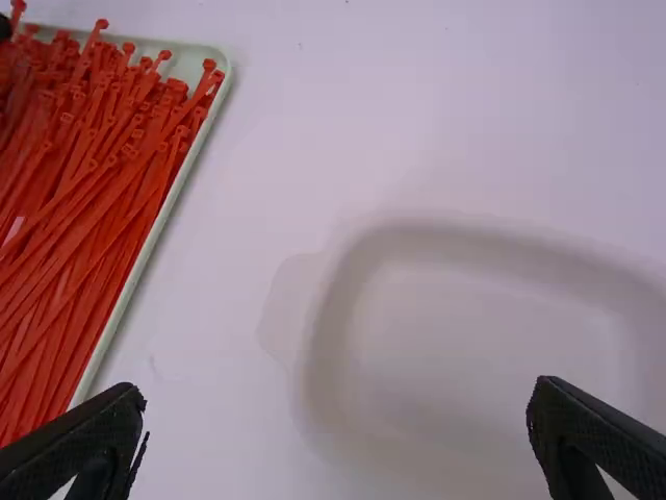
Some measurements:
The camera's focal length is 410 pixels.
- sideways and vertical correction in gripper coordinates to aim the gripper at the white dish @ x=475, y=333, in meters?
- It's 0.081 meters right and 0.073 meters down.
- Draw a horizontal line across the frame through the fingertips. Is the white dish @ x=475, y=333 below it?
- No.
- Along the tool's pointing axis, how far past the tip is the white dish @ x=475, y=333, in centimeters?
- 12.5 centimeters forward.
